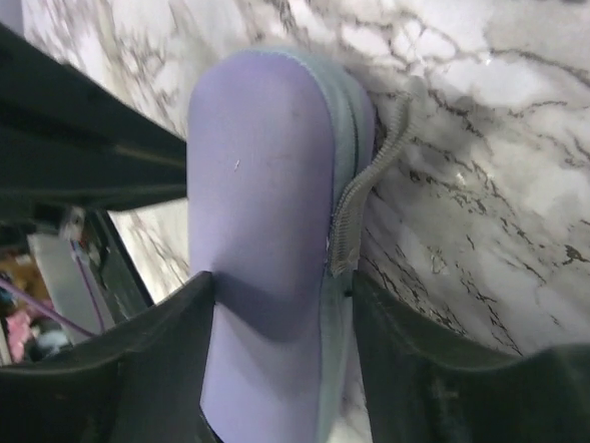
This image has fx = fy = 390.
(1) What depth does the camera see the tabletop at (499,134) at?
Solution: approximately 11.7cm
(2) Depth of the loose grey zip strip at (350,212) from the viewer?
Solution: approximately 12.8cm
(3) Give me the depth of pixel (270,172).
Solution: approximately 11.8cm
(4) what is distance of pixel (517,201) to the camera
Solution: approximately 11.7cm
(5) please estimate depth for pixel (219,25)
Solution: approximately 21.0cm
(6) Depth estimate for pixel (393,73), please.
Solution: approximately 13.9cm
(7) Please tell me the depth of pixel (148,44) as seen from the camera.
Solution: approximately 27.6cm
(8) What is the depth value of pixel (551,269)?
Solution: approximately 11.4cm
